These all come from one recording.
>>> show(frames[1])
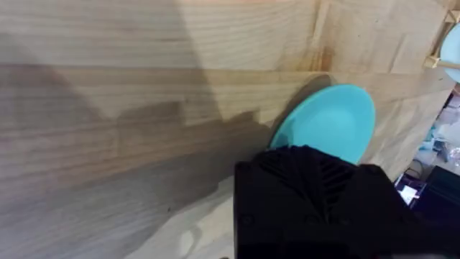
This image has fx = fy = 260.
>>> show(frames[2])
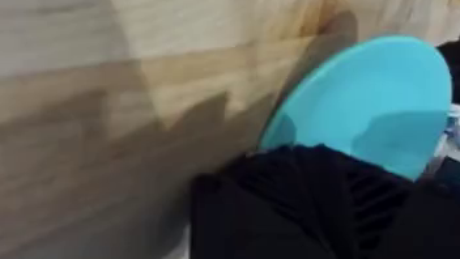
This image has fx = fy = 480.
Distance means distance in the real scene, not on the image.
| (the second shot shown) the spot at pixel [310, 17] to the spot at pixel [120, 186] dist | 4 inches |
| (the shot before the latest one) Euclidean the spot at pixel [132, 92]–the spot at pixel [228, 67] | 2 inches |
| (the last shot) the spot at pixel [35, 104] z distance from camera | 3 inches |
